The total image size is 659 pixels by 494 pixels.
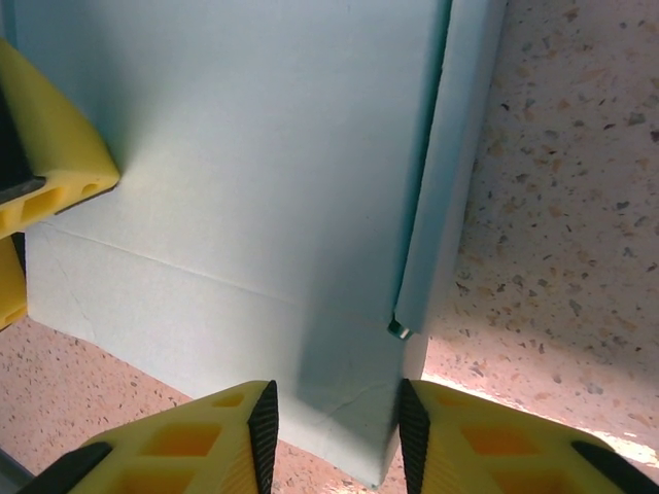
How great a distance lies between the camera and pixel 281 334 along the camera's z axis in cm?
10.3

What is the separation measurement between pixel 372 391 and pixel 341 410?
10 millimetres

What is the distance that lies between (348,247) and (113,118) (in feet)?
0.272

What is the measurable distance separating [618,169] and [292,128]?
78mm

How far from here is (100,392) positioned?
216 mm

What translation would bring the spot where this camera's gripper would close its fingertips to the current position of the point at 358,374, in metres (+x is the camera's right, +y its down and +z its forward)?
(0.005, -0.006, 0.001)

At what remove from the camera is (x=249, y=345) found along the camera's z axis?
0.354 feet

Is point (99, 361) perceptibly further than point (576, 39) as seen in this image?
Yes

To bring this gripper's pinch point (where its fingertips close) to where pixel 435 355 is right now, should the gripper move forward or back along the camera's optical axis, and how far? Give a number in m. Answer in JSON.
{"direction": "forward", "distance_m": 0.031}

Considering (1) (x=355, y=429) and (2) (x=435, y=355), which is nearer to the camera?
(1) (x=355, y=429)

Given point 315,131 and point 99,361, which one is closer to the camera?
point 315,131

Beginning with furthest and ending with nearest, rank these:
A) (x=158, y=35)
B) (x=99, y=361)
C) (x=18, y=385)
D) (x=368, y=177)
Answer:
(x=18, y=385)
(x=99, y=361)
(x=158, y=35)
(x=368, y=177)

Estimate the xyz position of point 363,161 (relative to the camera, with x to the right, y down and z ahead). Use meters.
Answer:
(0.007, -0.019, 0.087)

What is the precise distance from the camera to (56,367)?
9.18 inches

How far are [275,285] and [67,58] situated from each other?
99 mm

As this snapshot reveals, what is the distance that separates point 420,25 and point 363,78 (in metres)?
0.015

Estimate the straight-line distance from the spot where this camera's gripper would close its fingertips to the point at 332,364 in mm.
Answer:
8

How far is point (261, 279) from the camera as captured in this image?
0.103 meters

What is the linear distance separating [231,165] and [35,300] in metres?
0.107

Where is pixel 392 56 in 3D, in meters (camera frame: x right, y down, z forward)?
(0.013, -0.040, 0.082)

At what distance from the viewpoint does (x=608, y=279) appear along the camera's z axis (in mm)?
100

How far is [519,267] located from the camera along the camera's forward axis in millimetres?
109

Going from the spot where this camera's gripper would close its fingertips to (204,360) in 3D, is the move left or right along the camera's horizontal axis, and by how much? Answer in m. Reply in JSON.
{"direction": "left", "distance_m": 0.038}

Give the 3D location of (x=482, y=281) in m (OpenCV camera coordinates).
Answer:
(0.043, 0.009, 0.114)

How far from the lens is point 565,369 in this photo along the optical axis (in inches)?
4.24

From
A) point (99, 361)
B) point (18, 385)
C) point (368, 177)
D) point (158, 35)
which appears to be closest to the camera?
point (368, 177)

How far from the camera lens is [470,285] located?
0.382 ft
